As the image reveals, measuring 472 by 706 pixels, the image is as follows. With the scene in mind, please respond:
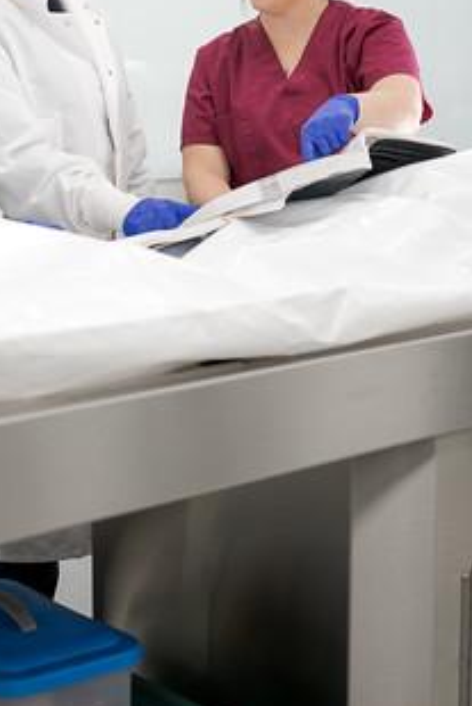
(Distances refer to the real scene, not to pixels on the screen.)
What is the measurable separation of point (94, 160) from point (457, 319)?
44.9 inches

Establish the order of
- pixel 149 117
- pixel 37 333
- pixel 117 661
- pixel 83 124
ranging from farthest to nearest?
pixel 149 117 → pixel 83 124 → pixel 117 661 → pixel 37 333

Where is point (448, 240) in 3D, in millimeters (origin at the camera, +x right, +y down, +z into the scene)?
(225, -120, 1661)

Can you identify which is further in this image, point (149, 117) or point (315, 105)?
point (149, 117)

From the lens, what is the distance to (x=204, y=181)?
2.86 metres

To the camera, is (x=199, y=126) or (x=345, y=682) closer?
(x=345, y=682)

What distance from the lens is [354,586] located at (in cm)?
164

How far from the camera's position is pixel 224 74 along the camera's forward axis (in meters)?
2.90

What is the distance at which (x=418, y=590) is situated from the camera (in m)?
1.65

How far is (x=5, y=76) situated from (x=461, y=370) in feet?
3.81

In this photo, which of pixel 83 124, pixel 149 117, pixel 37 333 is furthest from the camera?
pixel 149 117

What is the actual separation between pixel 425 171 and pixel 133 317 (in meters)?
0.58

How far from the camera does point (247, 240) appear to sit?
65.6 inches

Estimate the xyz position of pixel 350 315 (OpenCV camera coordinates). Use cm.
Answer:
(11, -4, 147)

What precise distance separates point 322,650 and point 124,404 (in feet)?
1.79

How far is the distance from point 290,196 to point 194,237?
14 cm

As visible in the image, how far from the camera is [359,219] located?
166 centimetres

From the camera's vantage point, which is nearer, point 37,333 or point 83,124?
point 37,333

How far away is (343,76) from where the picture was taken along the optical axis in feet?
9.10

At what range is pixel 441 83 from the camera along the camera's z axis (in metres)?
6.13

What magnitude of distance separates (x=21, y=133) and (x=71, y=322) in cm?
117

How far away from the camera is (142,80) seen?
17.2 feet

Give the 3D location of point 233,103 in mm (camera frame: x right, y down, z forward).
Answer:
(-4, -464, 2876)
